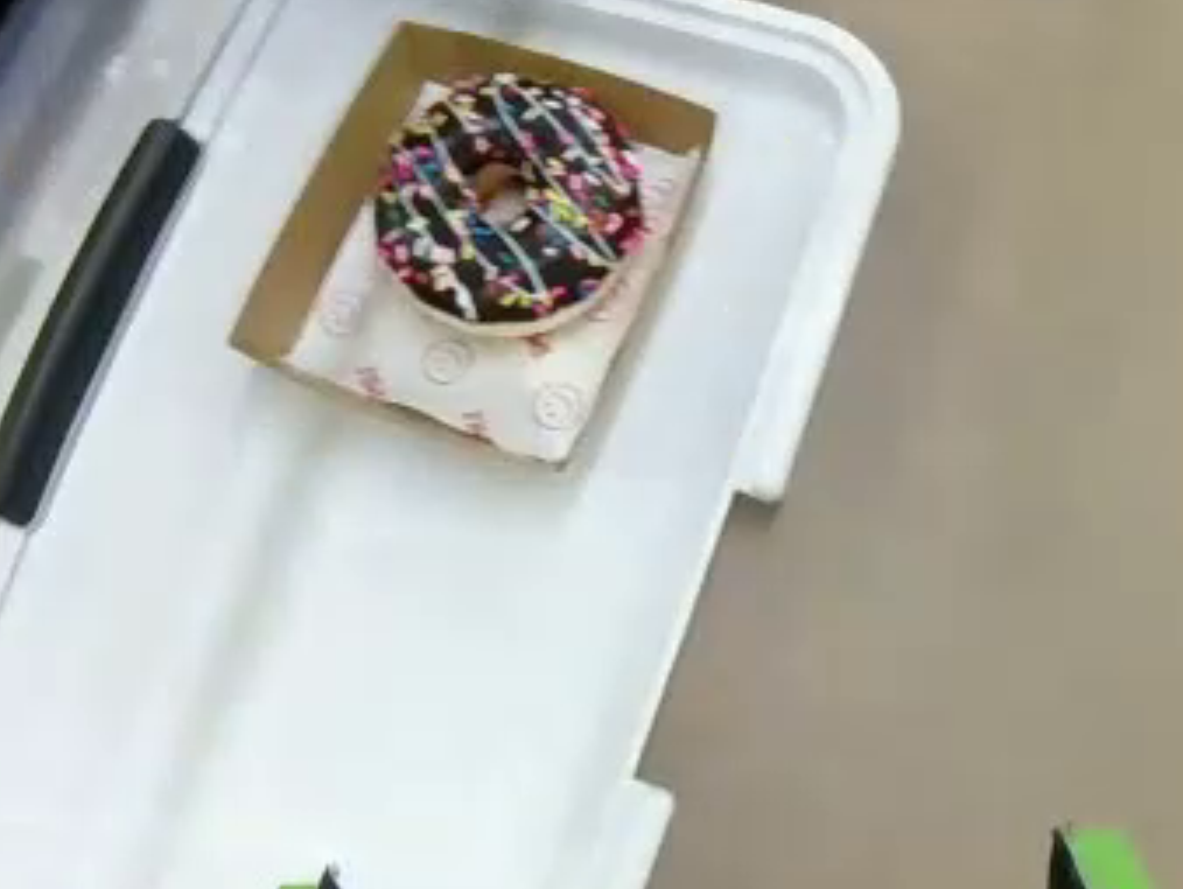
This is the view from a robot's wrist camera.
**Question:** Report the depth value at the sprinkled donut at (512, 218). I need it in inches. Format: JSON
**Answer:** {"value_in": 16.3}

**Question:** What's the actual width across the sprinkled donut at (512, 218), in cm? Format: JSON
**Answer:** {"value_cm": 9.0}

